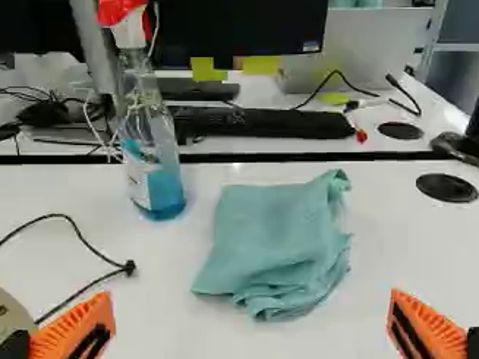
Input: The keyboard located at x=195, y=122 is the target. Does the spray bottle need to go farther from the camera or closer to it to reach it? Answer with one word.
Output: farther
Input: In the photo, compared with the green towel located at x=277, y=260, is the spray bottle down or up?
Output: up
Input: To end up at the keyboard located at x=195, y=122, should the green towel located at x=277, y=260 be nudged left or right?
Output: left
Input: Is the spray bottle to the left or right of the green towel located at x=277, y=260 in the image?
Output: left
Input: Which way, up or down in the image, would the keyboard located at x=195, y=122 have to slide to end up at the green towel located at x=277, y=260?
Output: down
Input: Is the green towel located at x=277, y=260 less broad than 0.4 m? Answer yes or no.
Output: yes
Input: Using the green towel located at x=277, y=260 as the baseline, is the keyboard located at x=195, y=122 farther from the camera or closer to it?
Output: farther
